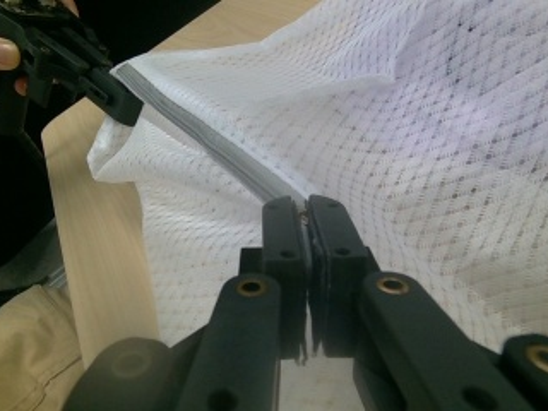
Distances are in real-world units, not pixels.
Pixel (375, 192) and pixel (77, 184) are 28.5cm apart.
Pixel (451, 26) lies at roughly 17.7cm from the camera.
Straight-line distance, pixel (451, 26) to pixel (521, 250): 10.8cm.
From the camera's viewpoint, the farther of pixel (375, 192) and pixel (77, 184) is pixel (77, 184).
